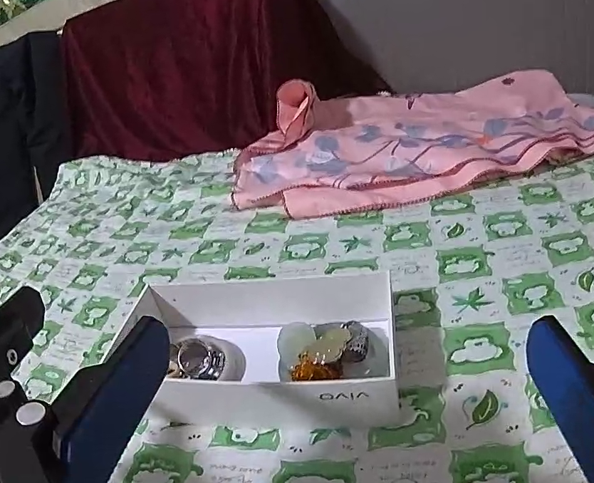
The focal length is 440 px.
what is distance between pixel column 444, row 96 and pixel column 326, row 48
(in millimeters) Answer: about 226 millimeters
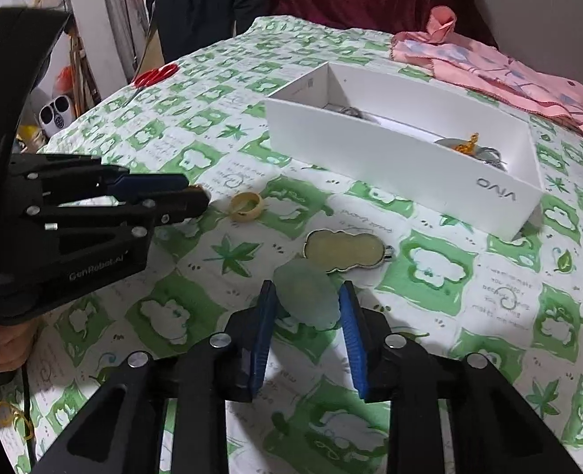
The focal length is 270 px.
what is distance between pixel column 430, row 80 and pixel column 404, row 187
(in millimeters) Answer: about 232 millimeters
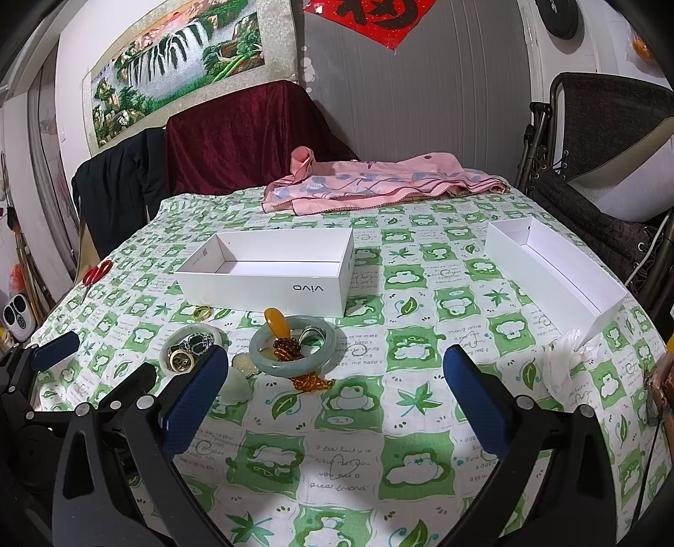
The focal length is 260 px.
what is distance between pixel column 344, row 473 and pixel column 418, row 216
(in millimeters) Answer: about 369 millimeters
